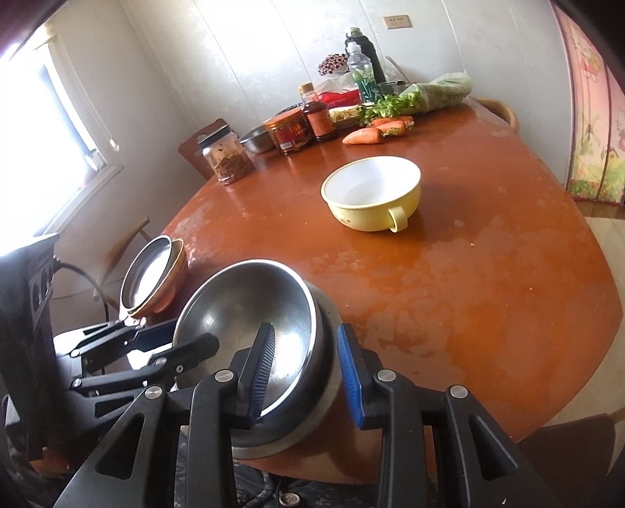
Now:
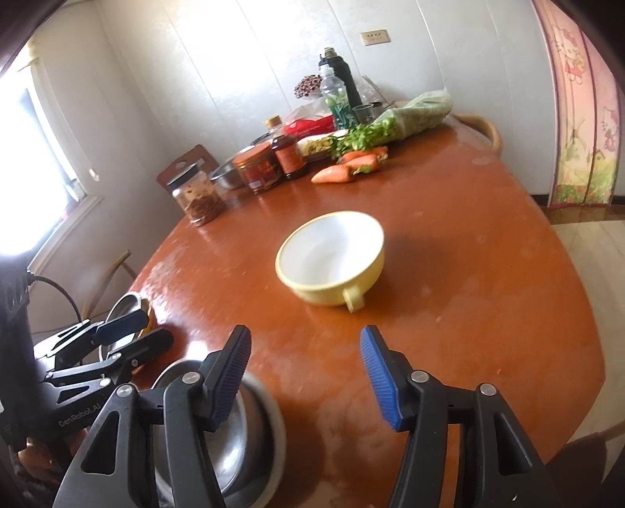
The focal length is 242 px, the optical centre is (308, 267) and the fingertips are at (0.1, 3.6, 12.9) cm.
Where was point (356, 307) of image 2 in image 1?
[399, 227]
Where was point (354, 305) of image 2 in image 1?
[398, 225]
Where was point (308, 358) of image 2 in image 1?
[352, 278]
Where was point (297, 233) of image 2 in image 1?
[339, 171]
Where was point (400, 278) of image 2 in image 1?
[434, 214]
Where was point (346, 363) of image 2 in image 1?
[390, 281]
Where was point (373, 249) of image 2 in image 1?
[413, 179]
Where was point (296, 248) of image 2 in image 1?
[339, 182]
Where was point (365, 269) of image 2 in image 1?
[409, 192]
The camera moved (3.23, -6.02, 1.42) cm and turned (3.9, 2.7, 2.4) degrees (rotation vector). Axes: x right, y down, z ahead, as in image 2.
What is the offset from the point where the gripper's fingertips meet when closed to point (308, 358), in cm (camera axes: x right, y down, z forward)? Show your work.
Match in image 1: (352, 278)
Lens distortion: too large to triangulate
Depth by eye ≈ 21.3 cm
Right of the camera ≈ 0.0 cm
Down from the camera ≈ 8.5 cm
Offset = (right, down, depth) − fingertips = (0.0, 8.5, 21.3) − (0.1, 3.6, 12.9) = (-0.1, 4.9, 8.4) cm
If I closed now, would that point be between the fingertips? no
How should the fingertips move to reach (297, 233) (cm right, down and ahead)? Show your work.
Match in image 1: (339, 171)
Lens distortion: too large to triangulate
Depth by eye ≈ 27.9 cm
Right of the camera = (x − centre x) × depth ÷ focal length = (297 − 308) × 27.9 ÷ 242 = -1.3 cm
Down from the camera = (y − centre y) × depth ÷ focal length = (233 − 267) × 27.9 ÷ 242 = -3.9 cm
Offset = (right, down, depth) − fingertips = (-1.3, -3.9, 27.9) − (0.1, 3.6, 12.9) = (-1.4, -7.5, 15.0) cm
If I closed now, would that point be between the fingertips? no
